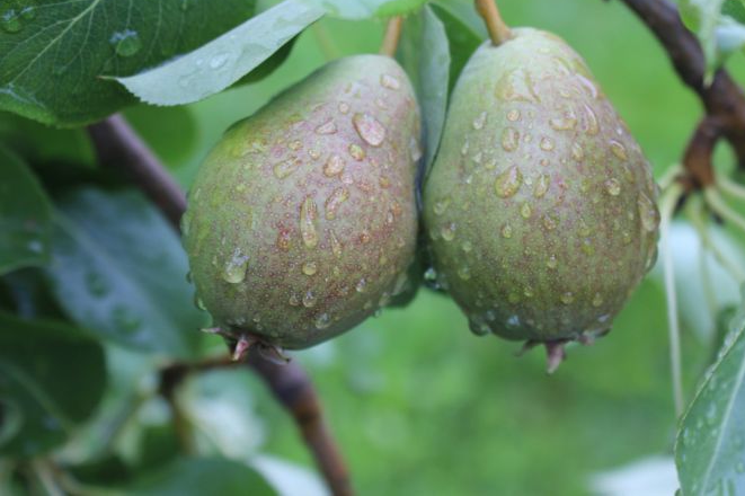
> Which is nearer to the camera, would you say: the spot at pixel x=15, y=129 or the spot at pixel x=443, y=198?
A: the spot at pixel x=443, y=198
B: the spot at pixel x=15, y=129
A
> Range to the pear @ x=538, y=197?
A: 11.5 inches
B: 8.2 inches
A
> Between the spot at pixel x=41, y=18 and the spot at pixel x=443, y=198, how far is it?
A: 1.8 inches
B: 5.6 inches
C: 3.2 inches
C
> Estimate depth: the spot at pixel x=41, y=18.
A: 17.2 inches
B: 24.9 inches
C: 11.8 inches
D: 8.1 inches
C
